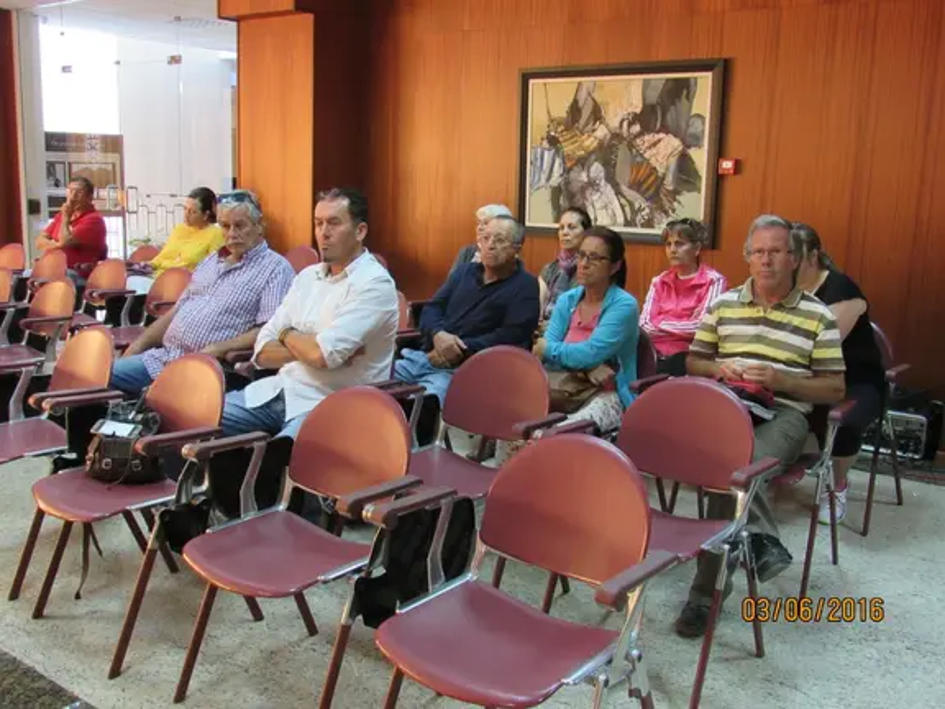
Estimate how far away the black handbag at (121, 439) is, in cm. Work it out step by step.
Edges: (124, 399), (124, 484)
Real size ≈ 26.5 cm
Size in pixels = 484 − 399 = 85 px
Focal length ≈ 900 px
Depth = focal length × real size ÷ size in pixels = 900 × 26.5 ÷ 85 = 280.6 cm
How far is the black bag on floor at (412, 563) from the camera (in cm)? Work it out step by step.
Edges: (354, 593), (475, 516)
Real size ≈ 34.5 cm
Size in pixels = √((475 − 354)² + (593 − 516)²) = 143 px
Depth = focal length × real size ÷ size in pixels = 900 × 34.5 ÷ 143 = 217.1 cm
